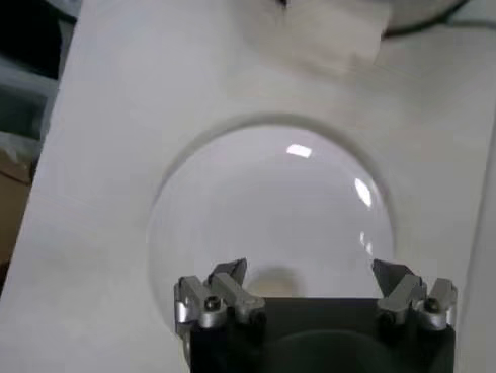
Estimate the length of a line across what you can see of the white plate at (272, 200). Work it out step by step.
Real span ~ 30.1 cm
Opposite edges: (148, 231), (383, 203)
Span in pixels = sqrt((383 - 148)**2 + (231 - 203)**2) = 237 px
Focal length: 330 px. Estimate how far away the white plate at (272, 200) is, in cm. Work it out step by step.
Distance from the camera = focal length * real span / span in pixels = 330 * 30.1 / 237 = 41.9 cm
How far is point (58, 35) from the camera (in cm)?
84.6
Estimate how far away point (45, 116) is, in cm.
84.2
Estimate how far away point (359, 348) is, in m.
0.128
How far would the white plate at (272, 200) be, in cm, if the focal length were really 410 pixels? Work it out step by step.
Distance from the camera = focal length * real span / span in pixels = 410 * 30.1 / 237 = 52.1 cm
